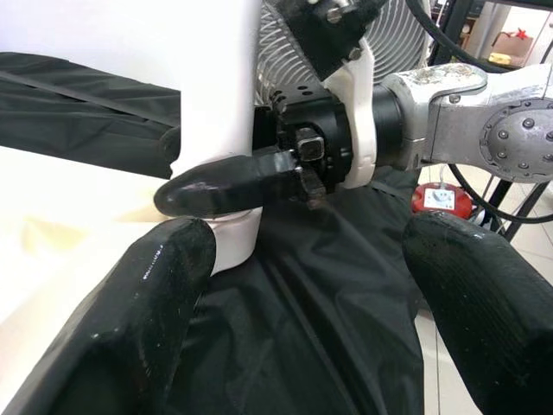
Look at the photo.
<question>Of pixel (420, 131) and pixel (467, 270), which one is farther from the camera?
A) pixel (420, 131)
B) pixel (467, 270)</question>
<answer>A</answer>
<question>Find the distance between pixel (397, 278) and the camera.
A) 0.337 m
B) 0.133 m
C) 0.212 m</question>
<answer>C</answer>
<question>How far back from the lens is pixel (481, 139)?
A) 0.097 m
B) 0.199 m</question>
<answer>B</answer>
<question>I need to know which of pixel (58, 111) and pixel (428, 226) is farther from the camera.
A) pixel (428, 226)
B) pixel (58, 111)</question>
<answer>B</answer>
<question>So how far away from us is pixel (349, 262) in this picture?
A) 0.801 m
B) 0.224 m
C) 0.119 m
D) 0.424 m</question>
<answer>B</answer>
<question>If you stretched a string from pixel (467, 270) straight to pixel (420, 131), how long would it be?
A) 0.079 m
B) 0.145 m
C) 0.043 m
D) 0.267 m</question>
<answer>B</answer>
